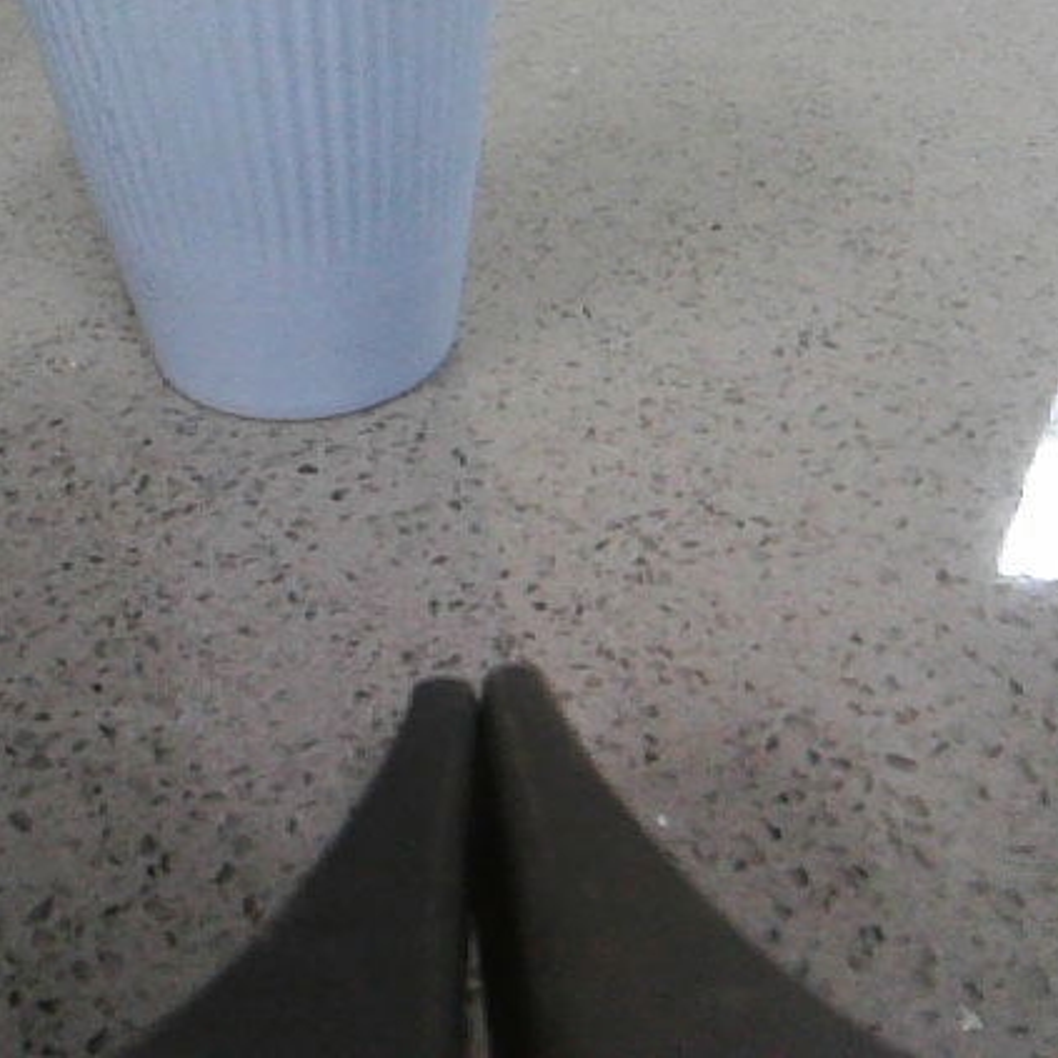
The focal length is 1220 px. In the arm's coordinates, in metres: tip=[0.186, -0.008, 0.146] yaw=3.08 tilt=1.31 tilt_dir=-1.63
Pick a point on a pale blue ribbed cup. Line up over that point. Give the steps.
Pale blue ribbed cup: pixel (263, 123)
Spot straight below the gripper: (501, 941)
Error right in the picture: about -0.028 m
Error up in the picture: about 0.085 m
Picture right, in the arm's axes = (cos(yaw), sin(yaw)) = (cos(3.08), sin(3.08)) = (-0.998, 0.062)
Picture up, in the arm's axes = (-sin(yaw), cos(yaw)) = (-0.062, -0.998)
Move = error right * picture right + error up * picture up = -0.028 * (-0.998, 0.062) + 0.085 * (-0.062, -0.998) = (0.023, -0.087) m
New position = tip + move = (0.186, -0.008) + (0.023, -0.087) = (0.209, -0.095) m
Distance to move = sqrt(0.023^2 + (-0.087)^2) = 0.090 m
Lined up before moving (within 0.02 m)? 0.090 >= 0.02, so no
